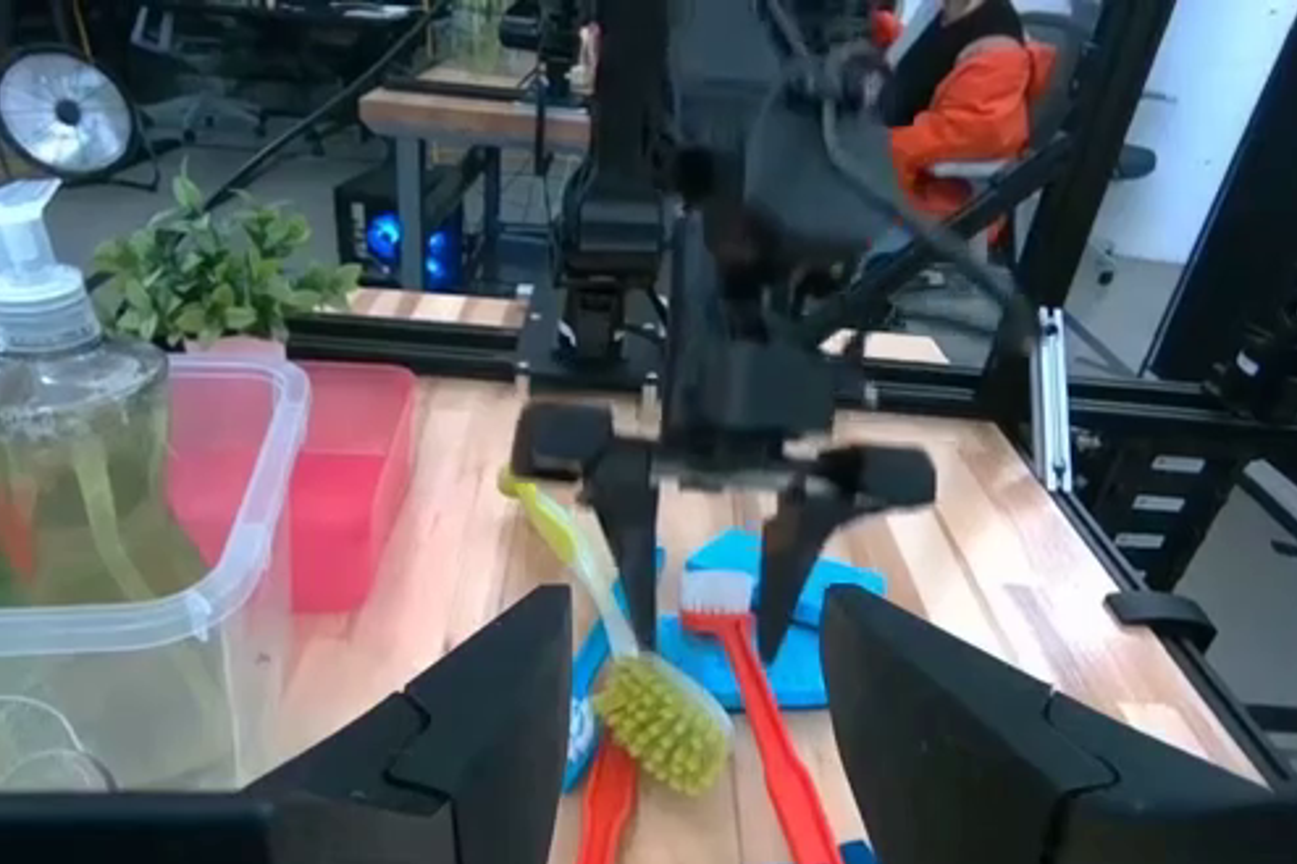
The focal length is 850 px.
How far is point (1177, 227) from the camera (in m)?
3.23
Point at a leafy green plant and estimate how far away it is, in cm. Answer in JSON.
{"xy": [203, 284], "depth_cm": 53.6}
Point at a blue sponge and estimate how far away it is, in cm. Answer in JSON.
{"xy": [728, 552], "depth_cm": 47.9}
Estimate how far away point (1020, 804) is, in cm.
6.2
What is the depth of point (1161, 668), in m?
0.46
